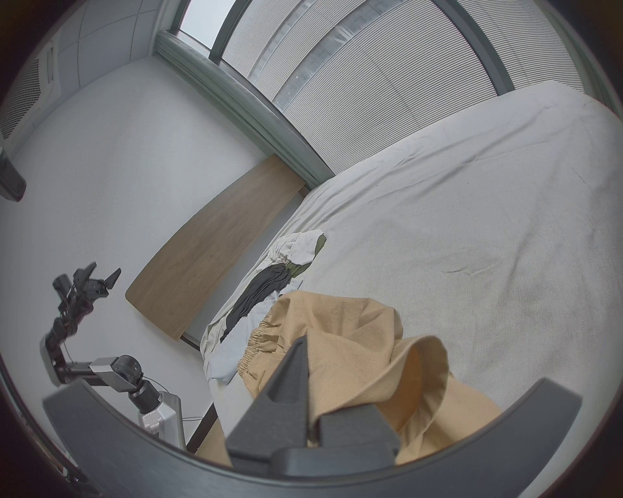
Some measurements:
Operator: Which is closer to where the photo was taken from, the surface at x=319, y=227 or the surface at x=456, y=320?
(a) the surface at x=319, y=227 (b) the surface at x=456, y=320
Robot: (b) the surface at x=456, y=320
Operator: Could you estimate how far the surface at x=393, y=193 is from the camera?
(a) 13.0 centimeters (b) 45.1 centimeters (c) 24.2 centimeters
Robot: (b) 45.1 centimeters
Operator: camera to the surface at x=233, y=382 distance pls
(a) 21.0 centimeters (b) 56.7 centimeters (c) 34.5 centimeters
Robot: (c) 34.5 centimeters
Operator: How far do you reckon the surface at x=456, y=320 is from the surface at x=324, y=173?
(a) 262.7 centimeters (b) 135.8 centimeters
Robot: (b) 135.8 centimeters
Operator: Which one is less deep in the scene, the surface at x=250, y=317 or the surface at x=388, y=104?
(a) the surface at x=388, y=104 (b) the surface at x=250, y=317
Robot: (b) the surface at x=250, y=317
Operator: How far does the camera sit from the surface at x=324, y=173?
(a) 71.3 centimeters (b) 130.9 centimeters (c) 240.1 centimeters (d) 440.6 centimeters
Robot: (b) 130.9 centimeters
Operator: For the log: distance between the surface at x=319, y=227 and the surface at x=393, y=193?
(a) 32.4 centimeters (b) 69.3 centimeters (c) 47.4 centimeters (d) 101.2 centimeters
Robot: (a) 32.4 centimeters
